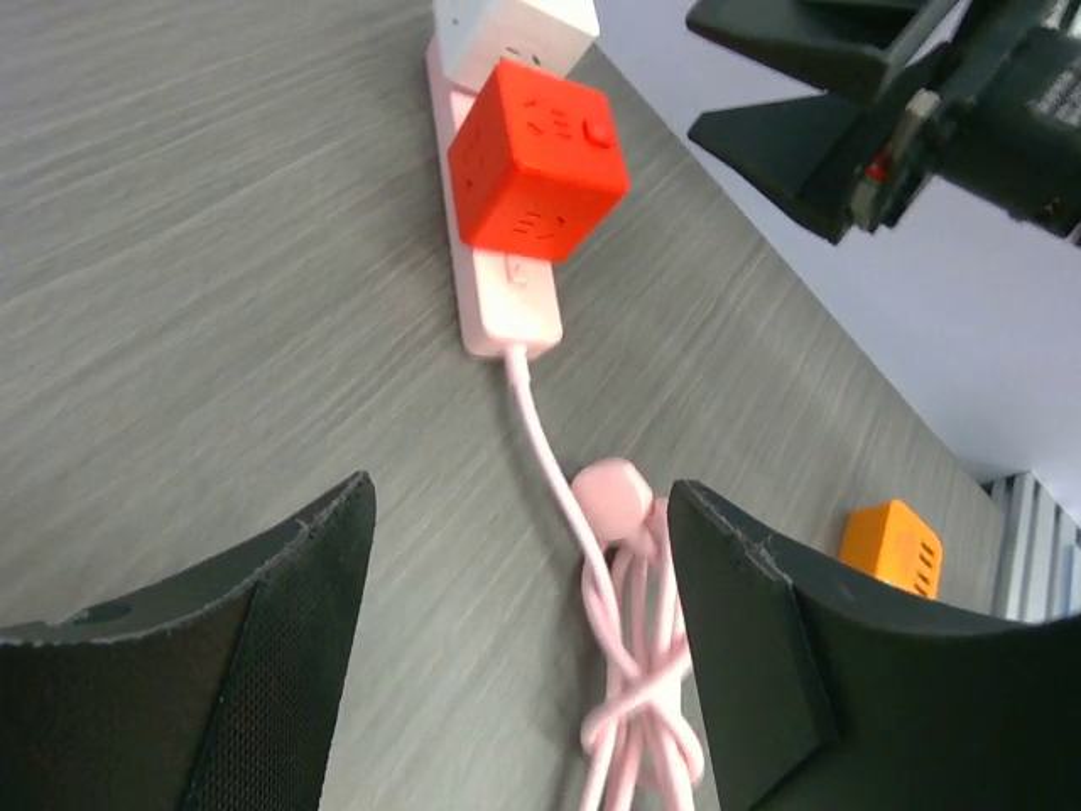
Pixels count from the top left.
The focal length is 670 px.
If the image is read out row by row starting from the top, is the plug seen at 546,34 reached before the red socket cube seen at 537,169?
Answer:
yes
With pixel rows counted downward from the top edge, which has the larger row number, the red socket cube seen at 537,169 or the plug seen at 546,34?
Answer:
the red socket cube
